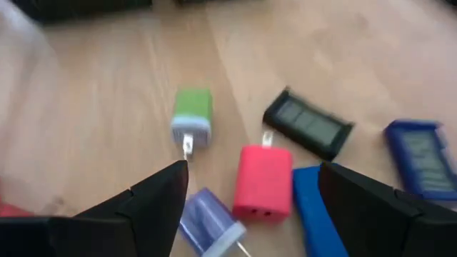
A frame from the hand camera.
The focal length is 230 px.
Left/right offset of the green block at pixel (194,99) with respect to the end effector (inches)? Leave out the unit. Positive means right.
-1.4
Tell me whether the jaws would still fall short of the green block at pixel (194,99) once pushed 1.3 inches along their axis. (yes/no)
yes
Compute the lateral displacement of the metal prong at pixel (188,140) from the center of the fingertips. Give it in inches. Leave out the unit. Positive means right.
-1.5
